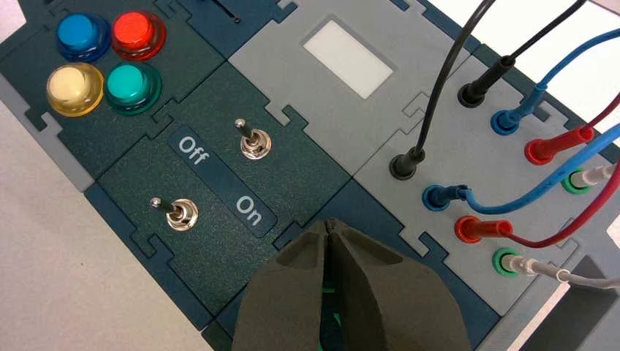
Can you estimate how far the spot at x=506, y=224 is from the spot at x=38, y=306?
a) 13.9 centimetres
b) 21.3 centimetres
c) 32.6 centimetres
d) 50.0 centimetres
c

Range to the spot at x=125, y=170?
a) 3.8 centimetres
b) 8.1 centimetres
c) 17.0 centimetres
c

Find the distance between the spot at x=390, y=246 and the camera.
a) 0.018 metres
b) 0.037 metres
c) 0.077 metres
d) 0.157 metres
d

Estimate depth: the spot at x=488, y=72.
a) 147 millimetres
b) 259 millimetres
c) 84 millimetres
a

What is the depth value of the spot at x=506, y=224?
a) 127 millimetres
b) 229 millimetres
a

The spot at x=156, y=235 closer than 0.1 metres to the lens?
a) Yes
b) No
b

